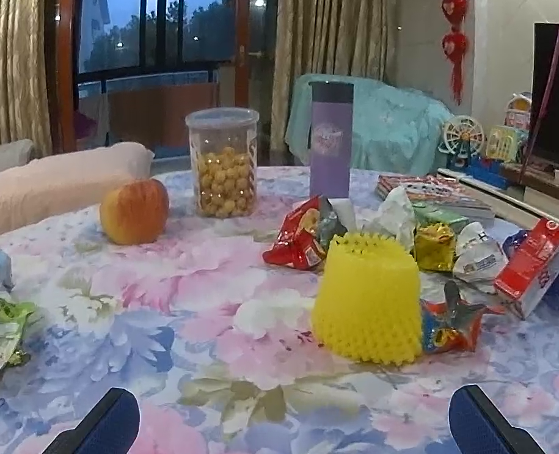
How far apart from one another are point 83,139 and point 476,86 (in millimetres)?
3061

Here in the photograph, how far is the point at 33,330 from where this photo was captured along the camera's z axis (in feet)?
0.869

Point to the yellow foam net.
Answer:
(366, 302)

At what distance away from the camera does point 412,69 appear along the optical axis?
101.03 inches

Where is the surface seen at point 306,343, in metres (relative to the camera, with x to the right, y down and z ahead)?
(0.020, 0.083, 0.261)

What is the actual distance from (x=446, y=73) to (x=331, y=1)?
39.49 inches

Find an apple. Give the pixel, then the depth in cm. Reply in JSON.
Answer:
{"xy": [134, 211], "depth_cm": 42.0}

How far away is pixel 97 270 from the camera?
36.1 centimetres

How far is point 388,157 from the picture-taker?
76.31 inches

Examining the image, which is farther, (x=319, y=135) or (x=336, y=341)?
(x=319, y=135)

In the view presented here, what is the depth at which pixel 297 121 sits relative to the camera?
2522 millimetres

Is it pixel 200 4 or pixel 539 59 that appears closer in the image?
pixel 539 59

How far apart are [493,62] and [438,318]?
88.01 inches

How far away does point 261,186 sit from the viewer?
2.249 ft

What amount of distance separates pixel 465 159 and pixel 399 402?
6.592ft

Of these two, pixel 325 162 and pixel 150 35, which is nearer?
pixel 325 162

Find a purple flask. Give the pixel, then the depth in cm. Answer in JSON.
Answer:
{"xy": [332, 149], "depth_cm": 53.3}

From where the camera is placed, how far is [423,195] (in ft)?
1.838

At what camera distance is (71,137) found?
7.971ft

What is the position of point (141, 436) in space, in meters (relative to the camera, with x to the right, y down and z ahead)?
(-0.079, 0.114, 0.176)
